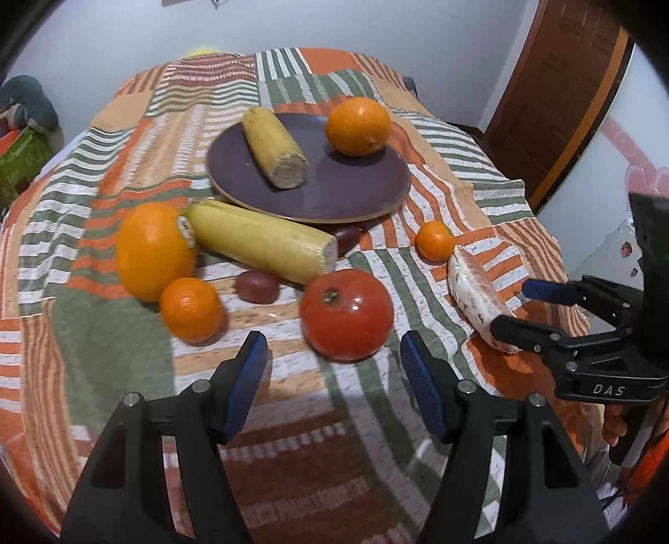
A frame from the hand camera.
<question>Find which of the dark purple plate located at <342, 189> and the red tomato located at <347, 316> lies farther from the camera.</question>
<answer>dark purple plate</answer>
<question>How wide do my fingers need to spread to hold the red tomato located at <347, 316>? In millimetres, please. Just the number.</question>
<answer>46</answer>
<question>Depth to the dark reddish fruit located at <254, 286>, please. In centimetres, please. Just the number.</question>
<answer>14.9</answer>
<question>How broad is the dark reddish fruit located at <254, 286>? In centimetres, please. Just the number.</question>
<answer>2.8</answer>
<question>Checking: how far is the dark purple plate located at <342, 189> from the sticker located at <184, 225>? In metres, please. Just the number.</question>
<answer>0.140</answer>
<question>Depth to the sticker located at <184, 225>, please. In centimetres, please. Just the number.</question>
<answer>13.2</answer>
